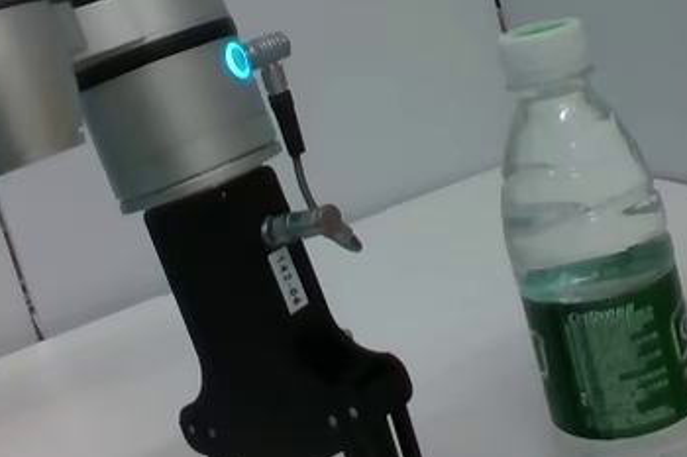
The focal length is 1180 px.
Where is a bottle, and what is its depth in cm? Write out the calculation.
Pixel: (580, 204)
Edge pixels: (517, 280), (672, 244)
Span in pixels = √((672 - 517)² + (280 - 244)²) = 159 px
Physical span ≈ 5.7 cm
Depth = focal length × physical span / span in pixels = 1180 × 5.7 / 159 = 42.3 cm
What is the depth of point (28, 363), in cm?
77.5
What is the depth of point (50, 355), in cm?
77.8
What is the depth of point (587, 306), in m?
0.422
